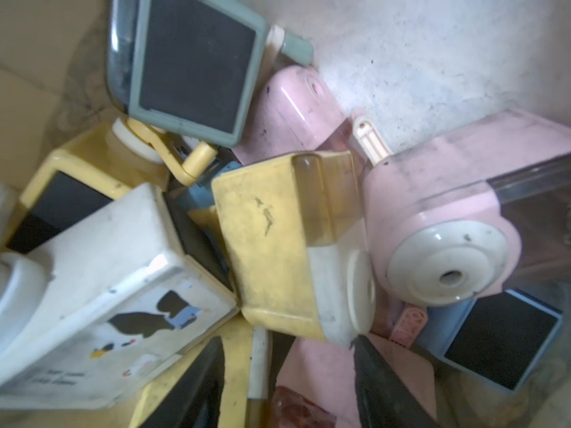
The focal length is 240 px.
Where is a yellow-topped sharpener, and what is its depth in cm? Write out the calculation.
Position in the image: (288, 201)
Endpoints: (279, 157), (315, 339)
Span in pixels = sqrt((315 - 279)^2 + (339 - 157)^2) = 186 px
True span: about 7.4 cm
Depth = focal length * true span / span in pixels = 240 * 7.4 / 186 = 9.5 cm
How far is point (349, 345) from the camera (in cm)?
10.1
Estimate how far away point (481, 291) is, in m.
0.109
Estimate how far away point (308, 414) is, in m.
0.115
